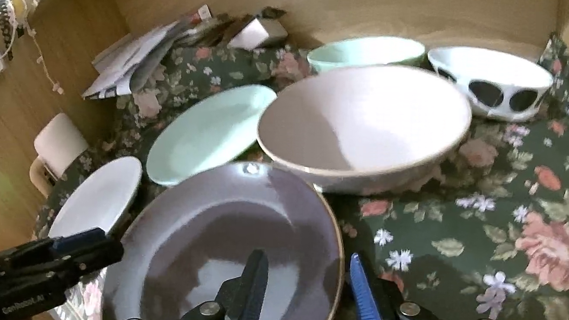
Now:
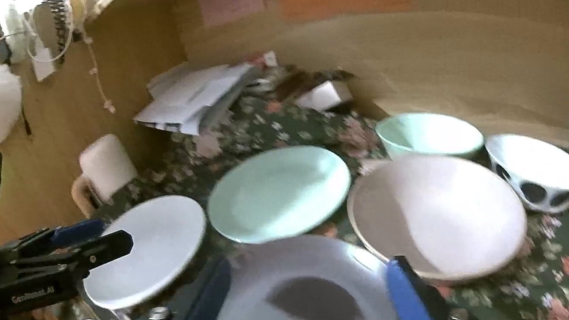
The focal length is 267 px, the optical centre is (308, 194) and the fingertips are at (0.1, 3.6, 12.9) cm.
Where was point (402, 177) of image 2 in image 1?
[325, 90]
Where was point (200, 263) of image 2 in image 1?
[135, 214]
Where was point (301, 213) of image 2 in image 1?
[229, 147]
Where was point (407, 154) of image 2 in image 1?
[332, 69]
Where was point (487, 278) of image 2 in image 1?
[434, 186]
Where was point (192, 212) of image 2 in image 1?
[131, 169]
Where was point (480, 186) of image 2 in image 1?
[415, 86]
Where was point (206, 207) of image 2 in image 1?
[145, 162]
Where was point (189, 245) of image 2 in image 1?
[124, 199]
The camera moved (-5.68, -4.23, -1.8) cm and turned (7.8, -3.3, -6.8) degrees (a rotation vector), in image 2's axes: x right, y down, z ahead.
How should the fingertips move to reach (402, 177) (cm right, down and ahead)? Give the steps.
Match in image 1: (325, 90)
Lens distortion: small
With the camera's turn undone = (325, 90) rotated by (-7.8, 3.3, 6.8) degrees = (349, 133)
Parallax in x = 349 − 402 = -53 px
Pixels from centre = 349 − 308 = 41 px
Depth = (focal length × move right − pixels from centre × move ahead) ÷ parallax = (267 × (-5.68) − 41 × (-1.8)) ÷ (-53) = (-1516.56 − (-73.8)) ÷ (-53) = -1442.76 ÷ (-53) = 27.2 cm
Right of the camera ≈ 10.0 cm
Down from the camera ≈ -1.8 cm
From the fingertips = (right, down, depth) − fingertips = (10.0, -1.8, 27.2) − (0.1, 3.6, 12.9) = (9.9, -5.4, 14.3) cm
Between the fingers? no
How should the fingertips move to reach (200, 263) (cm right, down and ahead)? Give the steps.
Match in image 1: (135, 214)
Lens distortion: too large to triangulate
Estimated depth ≈ 27.4 cm
Right of the camera ≈ -12.0 cm
Down from the camera ≈ 7.8 cm
From the fingertips = (right, down, depth) − fingertips = (-12.0, 7.8, 27.4) − (0.1, 3.6, 12.9) = (-12.1, 4.2, 14.5) cm
Between the fingers? no
